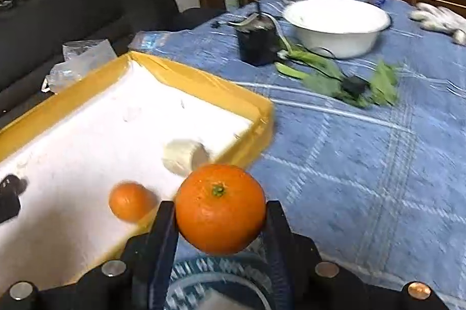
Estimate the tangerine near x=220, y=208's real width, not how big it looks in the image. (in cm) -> 3.2 centimetres.
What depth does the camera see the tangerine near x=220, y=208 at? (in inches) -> 4.0 inches.
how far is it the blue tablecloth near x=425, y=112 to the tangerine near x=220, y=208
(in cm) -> 28.7 centimetres.
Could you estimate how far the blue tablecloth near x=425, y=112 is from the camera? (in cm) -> 28.0 centimetres.
